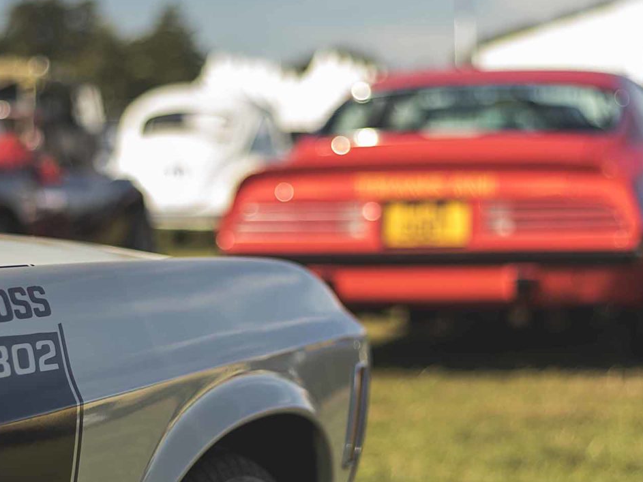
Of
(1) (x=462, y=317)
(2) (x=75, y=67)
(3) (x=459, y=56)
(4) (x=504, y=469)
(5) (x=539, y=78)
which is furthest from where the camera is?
(2) (x=75, y=67)

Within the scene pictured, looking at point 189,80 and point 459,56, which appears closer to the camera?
point 459,56

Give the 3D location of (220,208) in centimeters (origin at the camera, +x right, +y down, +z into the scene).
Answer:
(-103, -33, 1302)

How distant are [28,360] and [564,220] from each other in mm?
3977

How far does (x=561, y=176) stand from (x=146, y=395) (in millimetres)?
3781

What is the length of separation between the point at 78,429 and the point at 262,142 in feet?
41.3

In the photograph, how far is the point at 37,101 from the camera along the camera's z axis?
2370 centimetres

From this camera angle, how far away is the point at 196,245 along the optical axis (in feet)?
49.8

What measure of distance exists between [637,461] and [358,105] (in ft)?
9.41

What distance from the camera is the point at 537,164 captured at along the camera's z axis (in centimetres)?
532

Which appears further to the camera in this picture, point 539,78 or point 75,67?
point 75,67

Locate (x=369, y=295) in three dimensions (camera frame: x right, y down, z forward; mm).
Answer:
(205, 232, 5462)

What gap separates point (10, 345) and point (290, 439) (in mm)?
958

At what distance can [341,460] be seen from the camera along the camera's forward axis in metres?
2.50

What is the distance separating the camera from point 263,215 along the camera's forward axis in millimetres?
5577

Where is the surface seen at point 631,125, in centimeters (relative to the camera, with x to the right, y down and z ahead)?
(142, -53, 596)

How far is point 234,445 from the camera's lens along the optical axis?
7.30ft

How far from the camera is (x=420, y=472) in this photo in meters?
4.26

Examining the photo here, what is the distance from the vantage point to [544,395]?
17.8 feet

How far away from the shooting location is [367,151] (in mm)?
5621

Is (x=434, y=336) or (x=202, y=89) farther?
(x=202, y=89)

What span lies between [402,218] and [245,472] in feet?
11.2

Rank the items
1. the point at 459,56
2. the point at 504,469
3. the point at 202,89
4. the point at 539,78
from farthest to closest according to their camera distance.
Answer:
the point at 459,56, the point at 202,89, the point at 539,78, the point at 504,469
